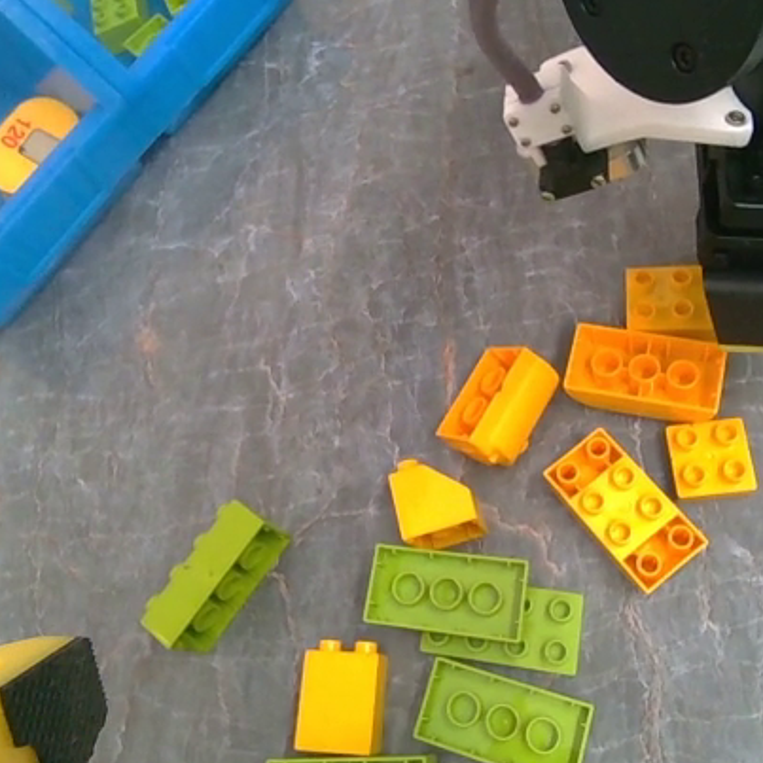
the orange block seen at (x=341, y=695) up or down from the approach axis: down
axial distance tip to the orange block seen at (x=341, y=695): 15 cm
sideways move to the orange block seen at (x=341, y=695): 5 cm to the left
